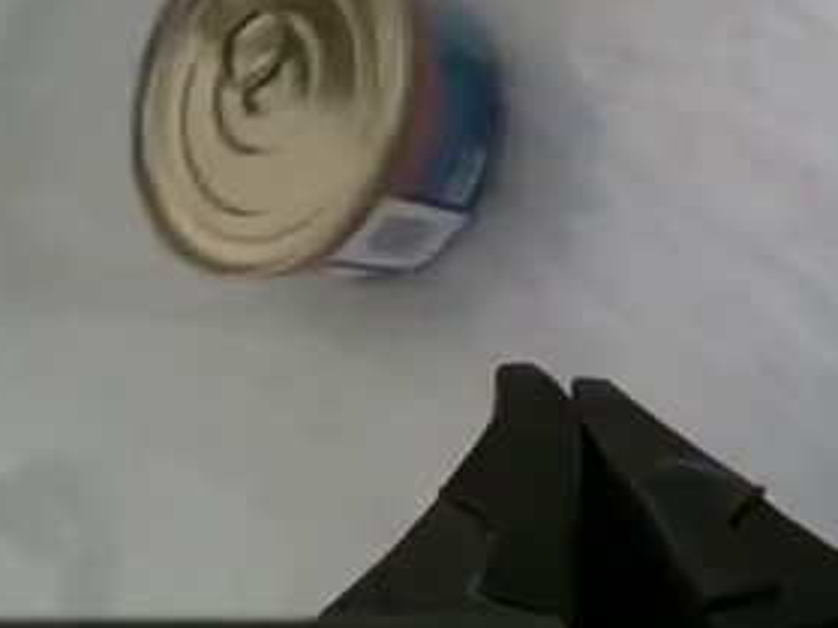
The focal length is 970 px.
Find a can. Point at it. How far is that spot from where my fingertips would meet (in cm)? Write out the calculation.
Where the fingertips would meet: pixel (571, 412), depth ≈ 10.9 cm
Can: pixel (319, 109), depth ≈ 21.5 cm
Forward = object depth - fingertip depth = 21.5 - 10.9 = 10.6 cm
Right of the fingertips ≈ -4.5 cm
Down from the fingertips ≈ -4.9 cm
Distance = √(forward² + right² + down²) = √(10.6² + (-4.5)² + (-4.9)²) = 12.5 cm
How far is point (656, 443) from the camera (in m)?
0.087
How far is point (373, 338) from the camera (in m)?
0.249
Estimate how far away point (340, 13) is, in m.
0.216
